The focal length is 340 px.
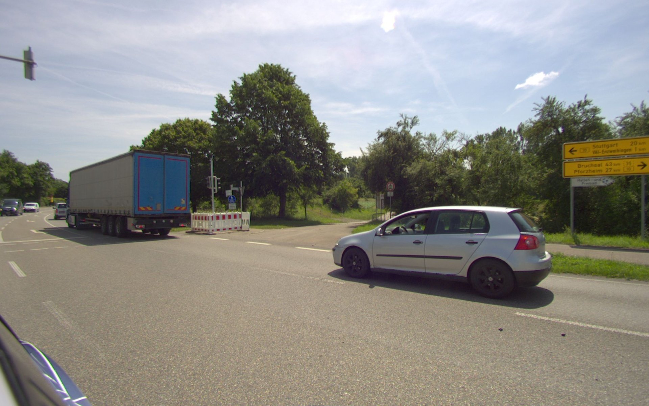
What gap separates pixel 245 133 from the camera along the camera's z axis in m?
26.6

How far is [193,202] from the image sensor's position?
1558cm

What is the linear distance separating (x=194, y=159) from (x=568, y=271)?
14.8m

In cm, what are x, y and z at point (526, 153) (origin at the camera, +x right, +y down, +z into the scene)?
(1078, -243, 1758)

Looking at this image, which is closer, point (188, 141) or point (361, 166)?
point (361, 166)

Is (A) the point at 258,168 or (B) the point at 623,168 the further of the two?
(A) the point at 258,168

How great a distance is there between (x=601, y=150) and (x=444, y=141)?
10209 millimetres

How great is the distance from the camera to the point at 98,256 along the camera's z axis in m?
10.6

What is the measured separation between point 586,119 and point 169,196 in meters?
20.0

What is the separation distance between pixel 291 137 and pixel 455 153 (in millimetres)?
17013

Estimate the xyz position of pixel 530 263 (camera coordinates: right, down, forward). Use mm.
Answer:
(3155, 900, 5048)

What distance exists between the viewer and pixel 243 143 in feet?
88.4

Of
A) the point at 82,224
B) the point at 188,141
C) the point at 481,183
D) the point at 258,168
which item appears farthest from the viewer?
the point at 188,141

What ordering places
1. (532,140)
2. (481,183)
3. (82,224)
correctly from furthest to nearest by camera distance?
1. (82,224)
2. (532,140)
3. (481,183)

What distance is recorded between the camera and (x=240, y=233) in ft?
63.6

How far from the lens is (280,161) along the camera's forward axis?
27.1 meters

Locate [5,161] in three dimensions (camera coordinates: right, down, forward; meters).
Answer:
(-71.82, -9.03, 77.15)

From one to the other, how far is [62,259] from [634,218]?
68.6 feet

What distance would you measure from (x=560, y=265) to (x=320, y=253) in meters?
7.05

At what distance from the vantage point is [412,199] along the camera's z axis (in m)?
22.3

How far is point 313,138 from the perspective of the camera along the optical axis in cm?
2934

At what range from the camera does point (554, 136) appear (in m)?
19.2
